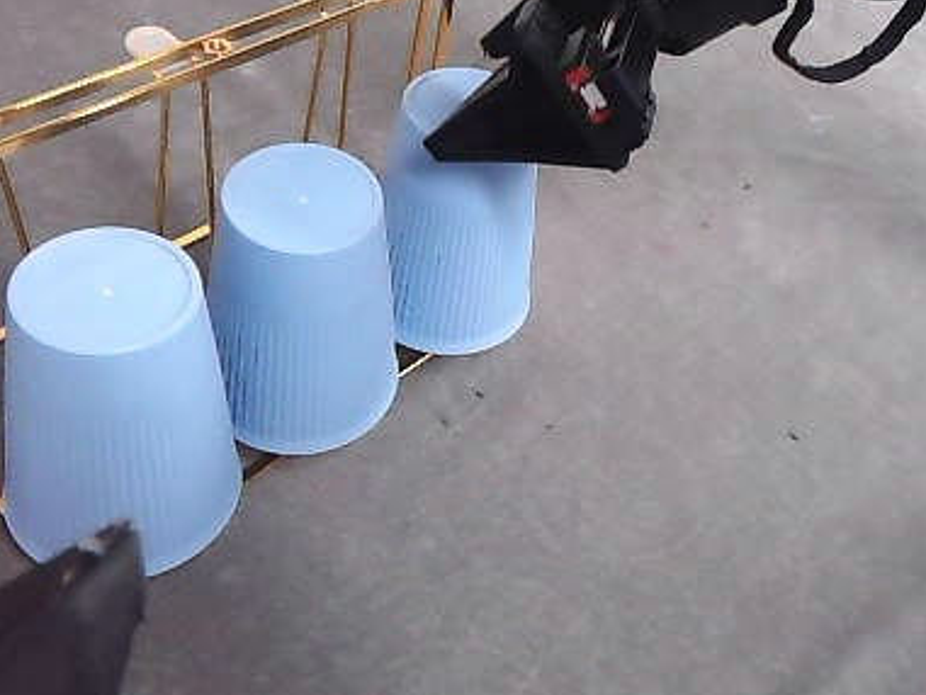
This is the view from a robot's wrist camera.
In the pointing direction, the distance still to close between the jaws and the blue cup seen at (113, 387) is 20.4 cm.
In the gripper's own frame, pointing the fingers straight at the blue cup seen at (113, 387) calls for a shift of 13.9 cm left and 7.8 cm down.
